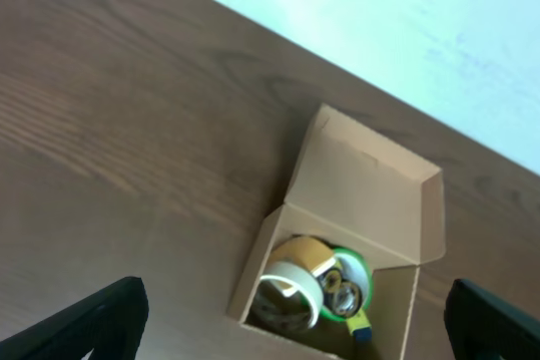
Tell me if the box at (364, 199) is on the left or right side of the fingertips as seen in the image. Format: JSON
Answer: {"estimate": "right"}
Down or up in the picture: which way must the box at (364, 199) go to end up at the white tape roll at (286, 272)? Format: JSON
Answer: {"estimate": "down"}
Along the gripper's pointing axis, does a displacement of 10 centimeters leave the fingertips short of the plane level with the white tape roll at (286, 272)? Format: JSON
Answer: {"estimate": true}
